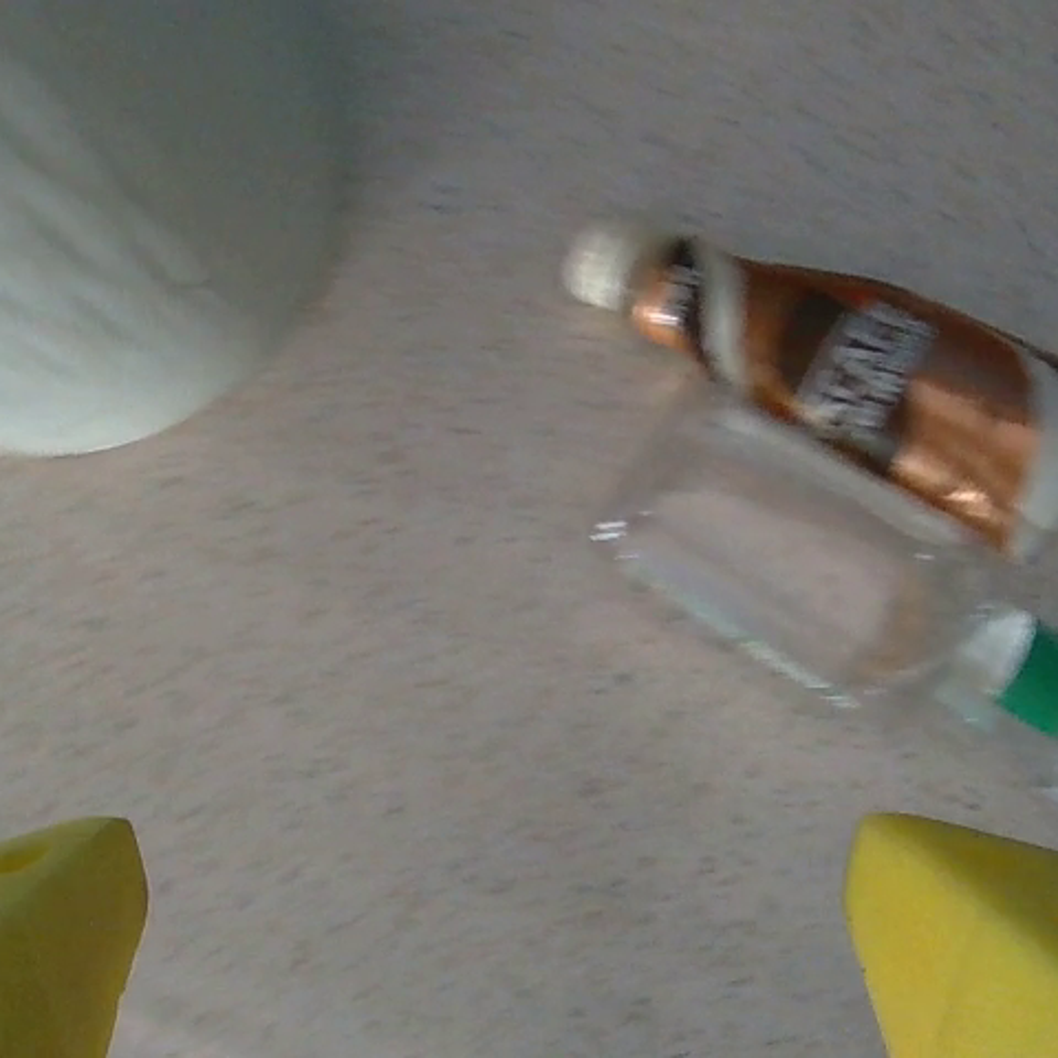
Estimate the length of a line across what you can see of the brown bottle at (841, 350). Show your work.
Physical span ≈ 4.7 cm
Edge pixels: (798, 424), (882, 282)
Apparent span = √((882 - 798)² + (424 - 282)²) = 165 px
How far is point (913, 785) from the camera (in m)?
0.268
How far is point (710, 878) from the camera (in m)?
0.271
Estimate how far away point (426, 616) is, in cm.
29.8
